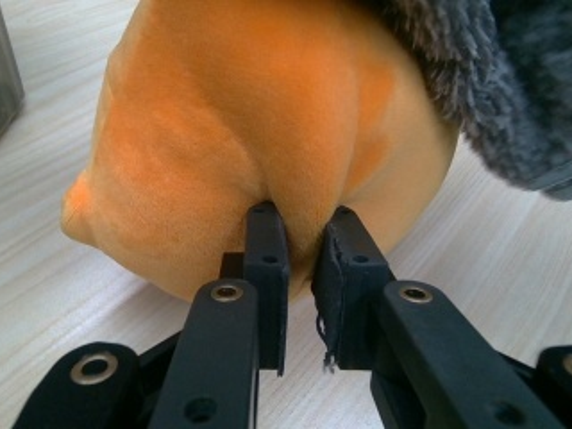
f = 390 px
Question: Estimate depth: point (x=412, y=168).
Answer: 11.8 centimeters

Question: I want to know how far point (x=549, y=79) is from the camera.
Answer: 10.7 centimeters

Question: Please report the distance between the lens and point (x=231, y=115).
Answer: 10.6 centimeters

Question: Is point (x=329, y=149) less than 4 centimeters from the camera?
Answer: Nope

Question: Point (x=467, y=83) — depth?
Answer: 11.1 centimeters

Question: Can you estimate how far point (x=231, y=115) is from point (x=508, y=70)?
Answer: 7.7 centimeters

